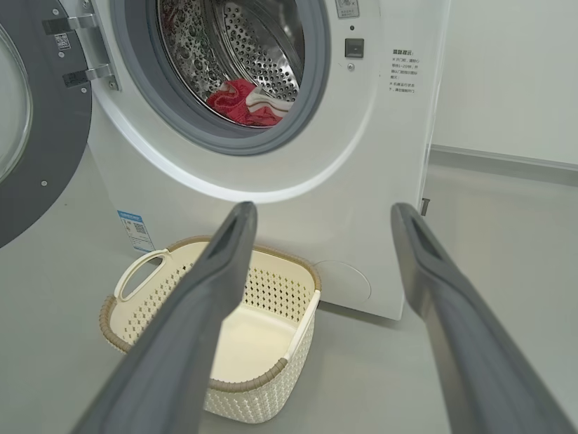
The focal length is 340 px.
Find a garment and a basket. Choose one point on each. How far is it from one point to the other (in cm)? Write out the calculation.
Garment: at (262, 113), depth ≈ 54.8 cm
Basket: at (269, 326), depth ≈ 59.1 cm
Difference in the image plane ≈ 35.7 cm
Depth difference = 59.1 − 54.8 = 4.3 cm
Straight-line distance = √(difference in the image plane² + depth difference²) = √(35.7² + 4.3²) = 36.0 cm
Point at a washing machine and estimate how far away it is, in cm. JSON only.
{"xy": [56, 38], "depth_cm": 43.7}
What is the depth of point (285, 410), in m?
0.482
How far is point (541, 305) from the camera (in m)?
0.617
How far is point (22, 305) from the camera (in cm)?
64.5
